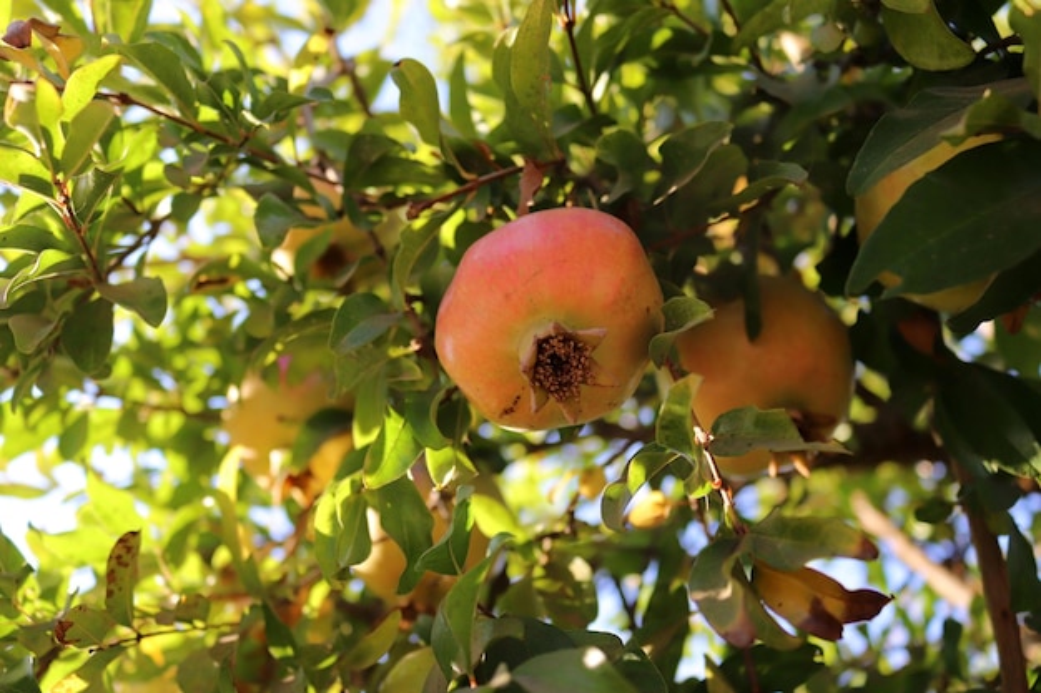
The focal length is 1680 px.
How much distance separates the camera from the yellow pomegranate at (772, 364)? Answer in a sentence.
Seen from the camera, the yellow pomegranate at (772, 364) lies at a depth of 688 millimeters.
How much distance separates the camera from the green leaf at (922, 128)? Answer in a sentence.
Seen from the camera, the green leaf at (922, 128) lies at a depth of 550 millimeters.
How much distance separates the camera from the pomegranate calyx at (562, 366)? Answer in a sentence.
Seen from the camera, the pomegranate calyx at (562, 366) lies at a depth of 575 millimeters.
